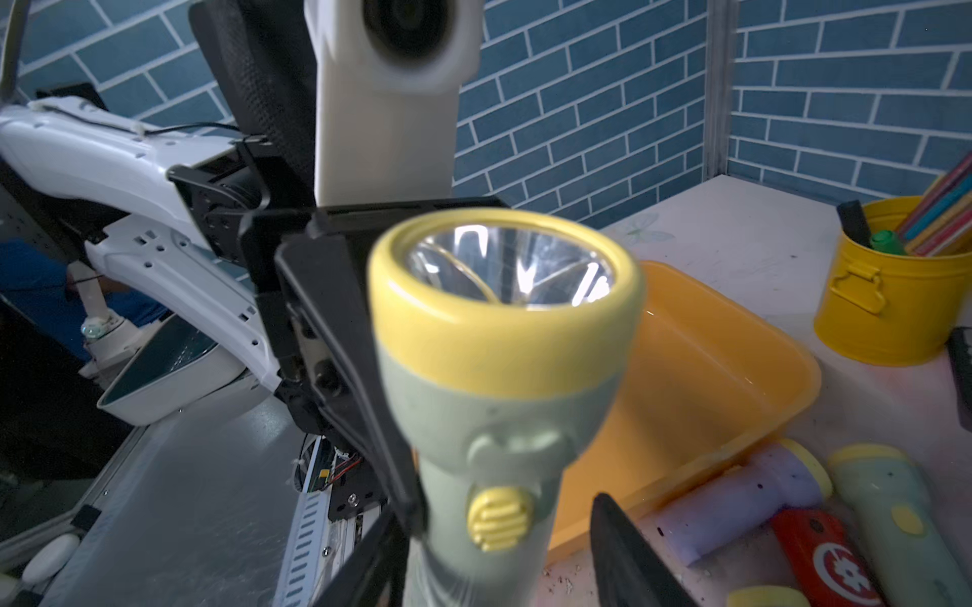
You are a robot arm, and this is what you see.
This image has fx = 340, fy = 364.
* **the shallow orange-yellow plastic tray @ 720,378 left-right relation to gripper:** Right.
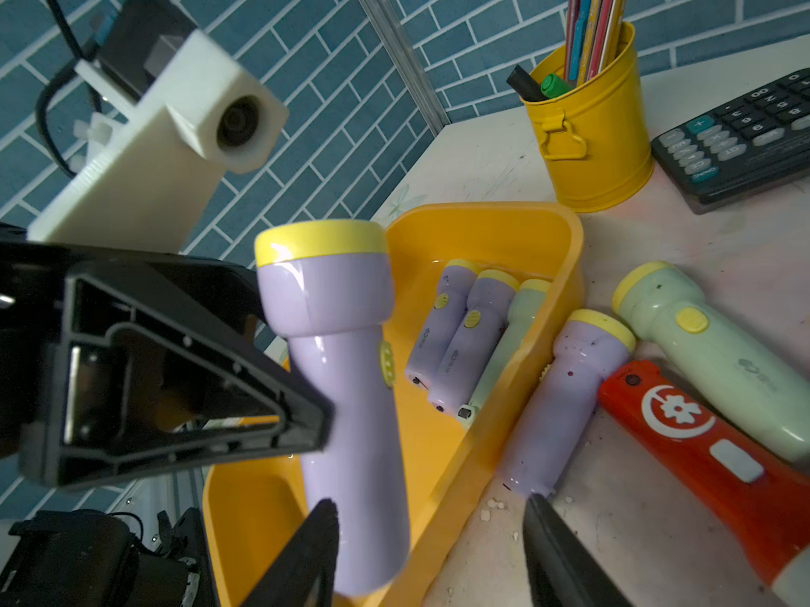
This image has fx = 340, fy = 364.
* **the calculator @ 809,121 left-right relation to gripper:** Right.
